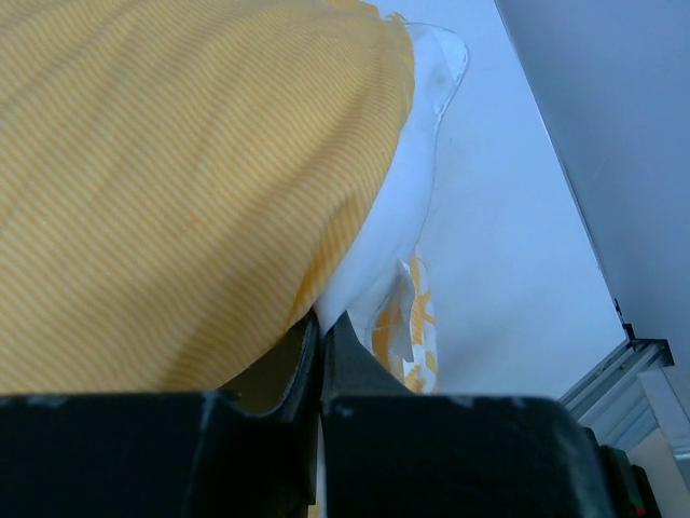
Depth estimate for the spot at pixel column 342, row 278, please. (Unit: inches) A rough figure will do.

5

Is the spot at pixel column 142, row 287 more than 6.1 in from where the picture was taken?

no

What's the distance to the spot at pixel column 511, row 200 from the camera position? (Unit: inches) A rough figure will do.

21

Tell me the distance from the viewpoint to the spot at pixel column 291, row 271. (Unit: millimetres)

127

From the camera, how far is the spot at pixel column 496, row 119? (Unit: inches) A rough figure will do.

21

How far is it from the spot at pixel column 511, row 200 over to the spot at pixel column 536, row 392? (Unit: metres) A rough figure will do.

0.24

